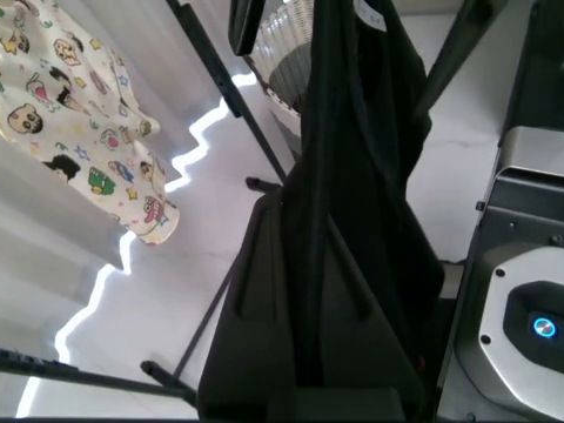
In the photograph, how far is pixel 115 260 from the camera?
4.547ft

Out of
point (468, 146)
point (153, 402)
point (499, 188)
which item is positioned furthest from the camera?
point (468, 146)

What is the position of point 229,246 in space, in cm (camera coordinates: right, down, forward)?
(-18.3, 12.1, 132.1)

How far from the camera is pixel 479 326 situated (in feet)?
1.121

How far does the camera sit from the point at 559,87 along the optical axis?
441 millimetres

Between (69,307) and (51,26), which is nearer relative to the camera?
(51,26)

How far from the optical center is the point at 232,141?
5.080 feet

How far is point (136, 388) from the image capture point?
33.73 inches

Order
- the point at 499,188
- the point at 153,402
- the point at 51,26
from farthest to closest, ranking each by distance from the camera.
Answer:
the point at 153,402
the point at 51,26
the point at 499,188

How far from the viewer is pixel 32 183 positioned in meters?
1.112

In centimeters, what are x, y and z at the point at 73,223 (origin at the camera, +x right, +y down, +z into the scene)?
(-71.6, 4.3, 125.9)

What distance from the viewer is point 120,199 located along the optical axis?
0.582 m

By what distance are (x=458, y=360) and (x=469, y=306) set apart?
0.163 ft

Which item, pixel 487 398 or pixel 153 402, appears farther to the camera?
pixel 153 402

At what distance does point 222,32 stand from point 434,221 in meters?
1.116

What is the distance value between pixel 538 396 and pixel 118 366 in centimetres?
119.7

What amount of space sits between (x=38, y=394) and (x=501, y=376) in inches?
55.34

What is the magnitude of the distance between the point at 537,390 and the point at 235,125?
1.426 meters

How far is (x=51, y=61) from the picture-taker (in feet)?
1.958

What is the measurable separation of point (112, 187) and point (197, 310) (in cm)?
74.6

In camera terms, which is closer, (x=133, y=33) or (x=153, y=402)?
(x=153, y=402)

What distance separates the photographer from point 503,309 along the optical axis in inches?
13.57

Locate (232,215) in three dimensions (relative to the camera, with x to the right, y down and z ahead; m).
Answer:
(-0.182, 0.016, 1.380)
